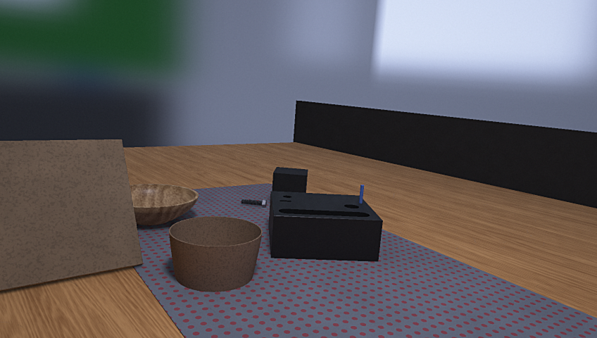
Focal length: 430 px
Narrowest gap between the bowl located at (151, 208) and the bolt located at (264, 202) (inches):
3.7
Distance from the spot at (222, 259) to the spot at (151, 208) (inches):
7.2
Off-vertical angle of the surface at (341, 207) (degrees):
89
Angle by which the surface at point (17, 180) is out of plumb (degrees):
32
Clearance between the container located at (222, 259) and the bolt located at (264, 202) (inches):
8.5
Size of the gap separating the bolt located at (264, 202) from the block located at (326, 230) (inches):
3.5
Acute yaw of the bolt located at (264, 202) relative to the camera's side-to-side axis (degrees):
6
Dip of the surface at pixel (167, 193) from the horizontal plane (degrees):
53
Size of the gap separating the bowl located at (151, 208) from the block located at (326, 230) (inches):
3.9
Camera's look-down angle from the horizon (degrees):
11
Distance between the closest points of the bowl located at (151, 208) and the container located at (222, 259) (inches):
3.6
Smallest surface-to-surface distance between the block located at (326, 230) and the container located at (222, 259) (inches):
1.2
